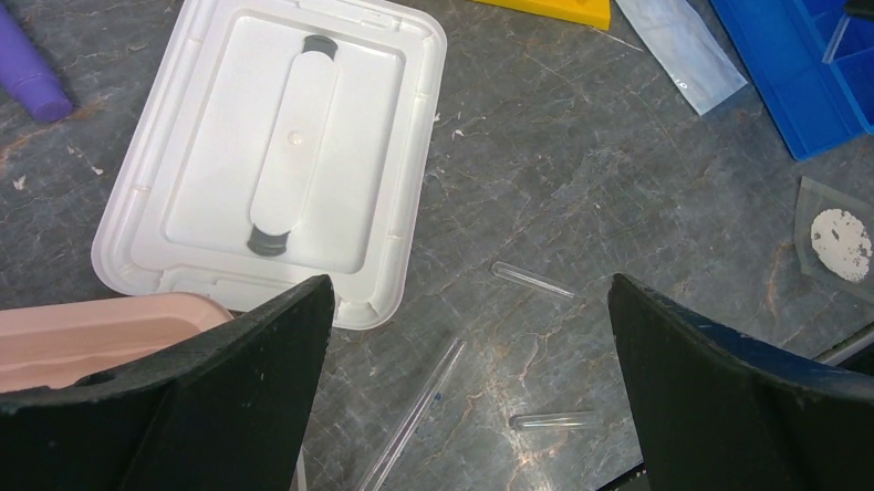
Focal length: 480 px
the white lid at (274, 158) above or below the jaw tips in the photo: above
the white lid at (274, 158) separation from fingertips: 299 millimeters
